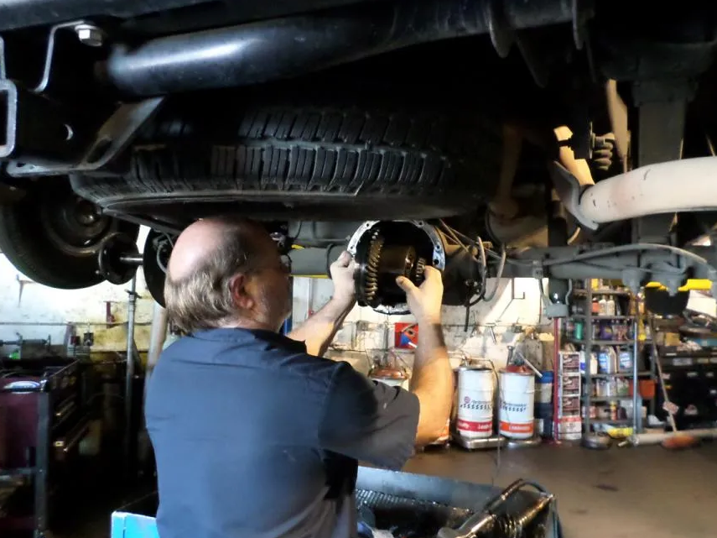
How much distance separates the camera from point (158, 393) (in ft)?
3.09

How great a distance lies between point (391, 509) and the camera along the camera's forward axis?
90.3 inches

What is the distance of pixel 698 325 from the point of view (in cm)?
561

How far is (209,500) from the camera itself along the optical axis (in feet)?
2.75

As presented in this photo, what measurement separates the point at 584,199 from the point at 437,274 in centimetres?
37

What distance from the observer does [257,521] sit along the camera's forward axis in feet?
2.66

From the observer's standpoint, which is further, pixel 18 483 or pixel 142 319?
pixel 142 319

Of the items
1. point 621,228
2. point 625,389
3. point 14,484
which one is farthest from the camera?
point 625,389

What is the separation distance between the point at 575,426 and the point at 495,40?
522 cm

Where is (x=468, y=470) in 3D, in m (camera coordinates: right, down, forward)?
(0.85, 1.56, 4.19)

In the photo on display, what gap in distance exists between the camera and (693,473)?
419 centimetres

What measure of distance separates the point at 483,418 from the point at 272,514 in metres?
4.30

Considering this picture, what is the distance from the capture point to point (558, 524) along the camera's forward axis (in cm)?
221

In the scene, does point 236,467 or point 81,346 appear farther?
point 81,346

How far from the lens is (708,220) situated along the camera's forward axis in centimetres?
145

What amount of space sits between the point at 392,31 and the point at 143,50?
0.30 m

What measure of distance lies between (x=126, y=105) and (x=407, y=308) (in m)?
0.84

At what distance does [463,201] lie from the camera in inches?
38.8

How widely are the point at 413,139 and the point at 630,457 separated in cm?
472

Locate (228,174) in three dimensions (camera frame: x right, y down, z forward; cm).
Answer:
(-20, -14, 83)

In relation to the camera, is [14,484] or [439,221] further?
[14,484]

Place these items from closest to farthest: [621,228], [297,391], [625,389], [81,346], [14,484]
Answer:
[297,391]
[621,228]
[14,484]
[81,346]
[625,389]

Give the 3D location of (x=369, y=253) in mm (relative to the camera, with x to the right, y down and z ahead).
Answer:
(25, -37, 1243)
